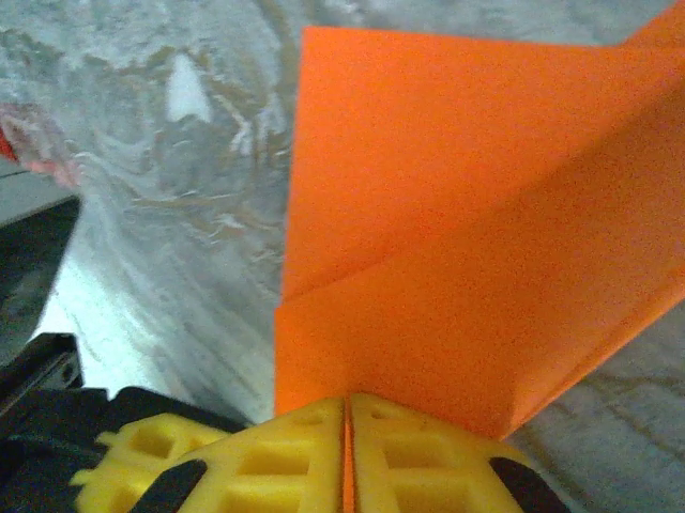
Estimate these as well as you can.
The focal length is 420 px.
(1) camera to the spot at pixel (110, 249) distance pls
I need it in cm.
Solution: roughly 17.2cm
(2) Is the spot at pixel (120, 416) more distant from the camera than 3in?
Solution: yes
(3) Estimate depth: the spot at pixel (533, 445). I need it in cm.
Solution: roughly 7.0cm
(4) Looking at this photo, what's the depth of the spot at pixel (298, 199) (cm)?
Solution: roughly 8.9cm
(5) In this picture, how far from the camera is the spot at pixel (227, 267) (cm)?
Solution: roughly 11.8cm
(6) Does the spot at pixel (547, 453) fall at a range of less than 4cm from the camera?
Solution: no
